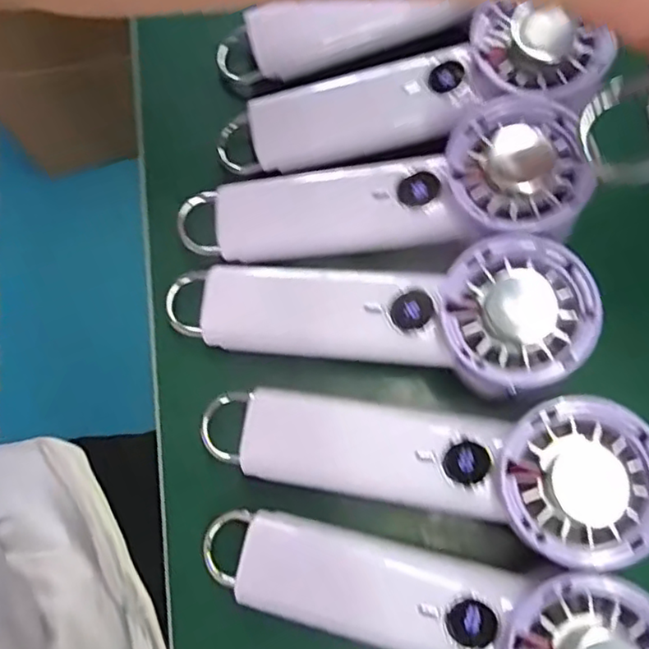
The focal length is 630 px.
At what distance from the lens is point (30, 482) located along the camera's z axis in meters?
0.412

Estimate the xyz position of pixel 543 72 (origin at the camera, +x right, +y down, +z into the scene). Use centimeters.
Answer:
(10.1, -11.6, 29.1)

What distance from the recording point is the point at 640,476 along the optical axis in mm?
244

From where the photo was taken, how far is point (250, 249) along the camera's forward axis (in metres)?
0.316

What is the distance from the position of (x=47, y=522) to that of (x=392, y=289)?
272mm

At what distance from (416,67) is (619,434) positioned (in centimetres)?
19.9

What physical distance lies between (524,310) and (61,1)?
22.2 centimetres

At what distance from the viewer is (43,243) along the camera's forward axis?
47.45 inches

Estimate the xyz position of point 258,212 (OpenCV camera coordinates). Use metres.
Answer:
(-0.033, -0.057, 0.318)

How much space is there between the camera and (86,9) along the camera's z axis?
0.251 metres

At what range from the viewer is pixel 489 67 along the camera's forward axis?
29.9cm

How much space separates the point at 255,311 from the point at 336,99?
119 mm

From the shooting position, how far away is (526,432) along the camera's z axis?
0.252 m

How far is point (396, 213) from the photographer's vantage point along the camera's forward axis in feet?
0.980

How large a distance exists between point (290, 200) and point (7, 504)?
0.875 feet

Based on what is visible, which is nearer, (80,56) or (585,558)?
(585,558)

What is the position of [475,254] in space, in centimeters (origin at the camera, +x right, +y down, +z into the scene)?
(6.5, -3.0, 27.0)

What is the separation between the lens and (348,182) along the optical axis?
309 millimetres

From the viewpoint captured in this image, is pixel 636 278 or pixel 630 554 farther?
pixel 636 278

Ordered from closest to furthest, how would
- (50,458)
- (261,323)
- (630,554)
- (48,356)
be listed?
(630,554) < (261,323) < (50,458) < (48,356)

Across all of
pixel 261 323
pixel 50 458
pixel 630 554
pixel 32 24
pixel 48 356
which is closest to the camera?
pixel 630 554

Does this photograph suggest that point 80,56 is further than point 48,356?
No

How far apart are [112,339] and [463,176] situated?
100.8cm
